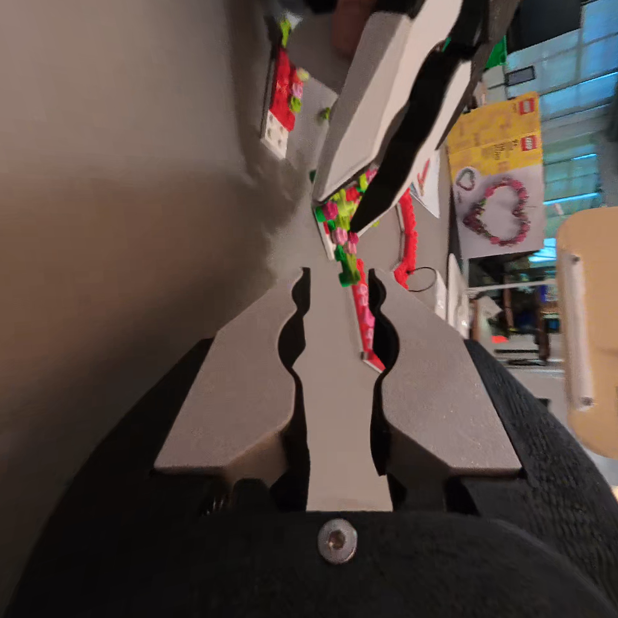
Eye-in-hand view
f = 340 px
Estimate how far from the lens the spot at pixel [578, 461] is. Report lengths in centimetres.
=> around 6.1 cm
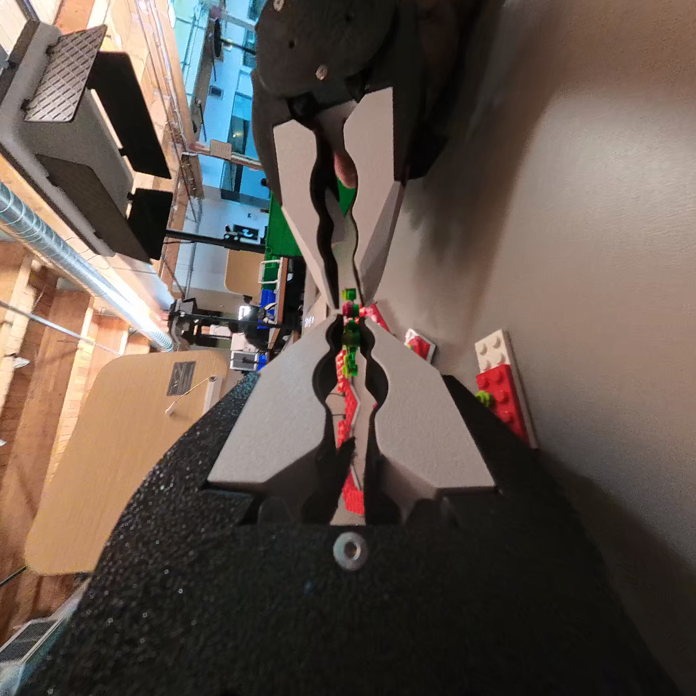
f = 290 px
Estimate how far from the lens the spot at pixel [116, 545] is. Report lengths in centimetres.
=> around 5.4 cm
